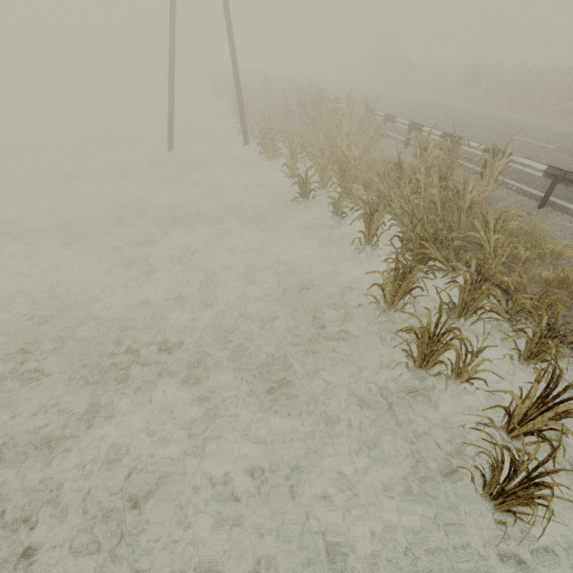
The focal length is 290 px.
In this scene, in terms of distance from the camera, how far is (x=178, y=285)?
7.04 m

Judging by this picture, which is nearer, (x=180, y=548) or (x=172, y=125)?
(x=180, y=548)

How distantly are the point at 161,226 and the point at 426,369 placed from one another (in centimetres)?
864

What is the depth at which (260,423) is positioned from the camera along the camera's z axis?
4383 mm

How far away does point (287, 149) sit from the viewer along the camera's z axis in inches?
397

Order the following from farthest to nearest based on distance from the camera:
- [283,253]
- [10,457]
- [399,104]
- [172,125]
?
[399,104]
[172,125]
[283,253]
[10,457]

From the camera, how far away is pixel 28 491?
3.83 m

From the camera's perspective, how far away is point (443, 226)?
22.4 feet

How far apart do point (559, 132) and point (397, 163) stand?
10.4m

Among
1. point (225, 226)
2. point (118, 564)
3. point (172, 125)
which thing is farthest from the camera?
point (172, 125)

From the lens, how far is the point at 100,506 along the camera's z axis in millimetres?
3668

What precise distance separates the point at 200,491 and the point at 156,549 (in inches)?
26.6

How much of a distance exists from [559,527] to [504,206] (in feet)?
23.5

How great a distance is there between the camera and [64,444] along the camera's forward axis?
427 centimetres

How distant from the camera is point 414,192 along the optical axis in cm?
789

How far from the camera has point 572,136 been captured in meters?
11.5

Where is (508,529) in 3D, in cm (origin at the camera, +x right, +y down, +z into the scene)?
(258, 282, 332)

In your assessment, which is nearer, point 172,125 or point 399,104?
point 172,125

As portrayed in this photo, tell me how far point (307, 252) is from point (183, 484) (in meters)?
5.77

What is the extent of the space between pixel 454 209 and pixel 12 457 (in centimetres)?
902

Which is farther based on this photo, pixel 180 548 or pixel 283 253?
pixel 283 253

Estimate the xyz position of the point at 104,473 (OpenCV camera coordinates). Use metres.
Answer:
(-2.52, 2.58, 3.96)
